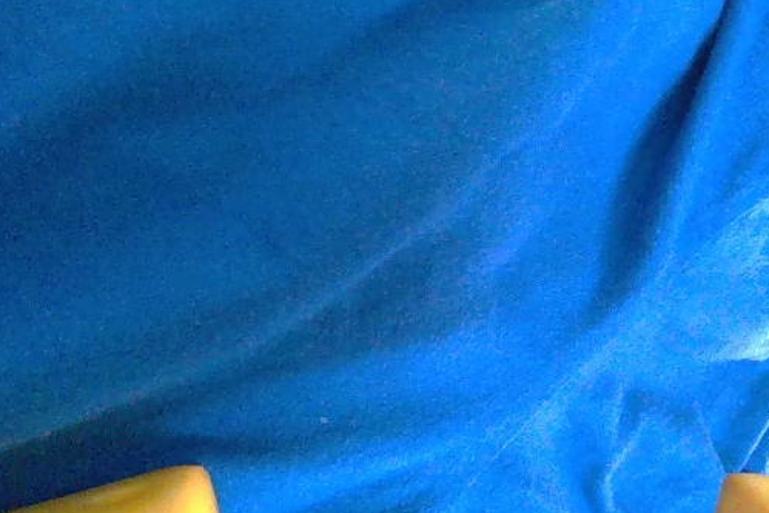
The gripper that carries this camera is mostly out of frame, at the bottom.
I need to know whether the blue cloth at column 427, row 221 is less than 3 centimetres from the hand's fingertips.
no

